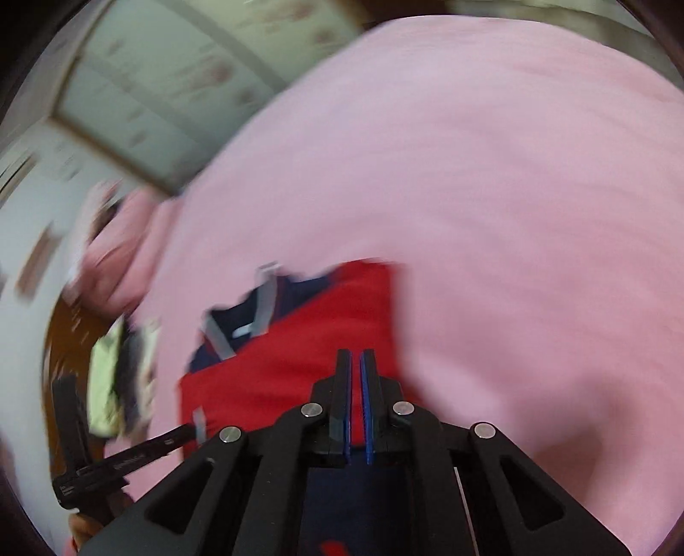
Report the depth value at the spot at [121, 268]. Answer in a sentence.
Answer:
Along the camera's viewing axis, the spot at [121, 268] is 1.07 metres out.
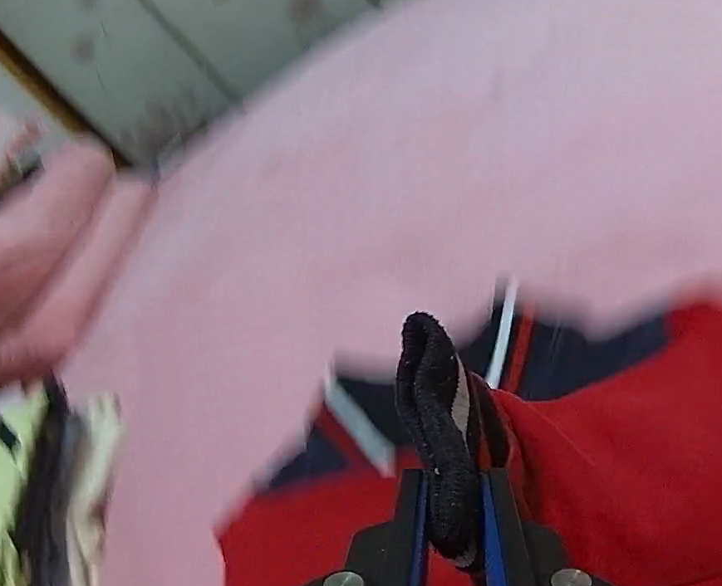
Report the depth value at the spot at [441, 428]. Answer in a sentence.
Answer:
Along the camera's viewing axis, the spot at [441, 428] is 0.11 metres out.
